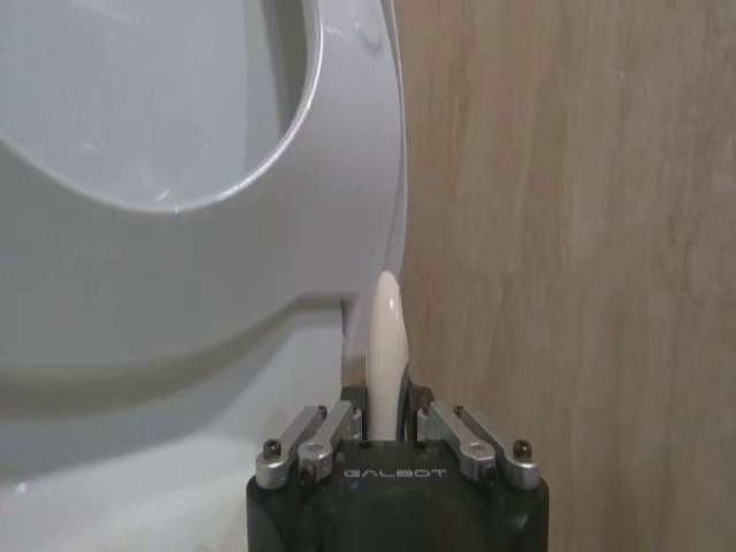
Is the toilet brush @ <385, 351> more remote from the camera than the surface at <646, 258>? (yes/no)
No.

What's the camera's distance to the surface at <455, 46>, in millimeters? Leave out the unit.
620

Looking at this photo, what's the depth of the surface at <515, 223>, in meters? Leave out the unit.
0.548

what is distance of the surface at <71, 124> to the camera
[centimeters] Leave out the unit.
22.0

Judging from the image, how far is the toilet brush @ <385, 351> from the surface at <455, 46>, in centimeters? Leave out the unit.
55.2

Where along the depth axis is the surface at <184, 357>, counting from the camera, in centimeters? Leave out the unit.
22.2

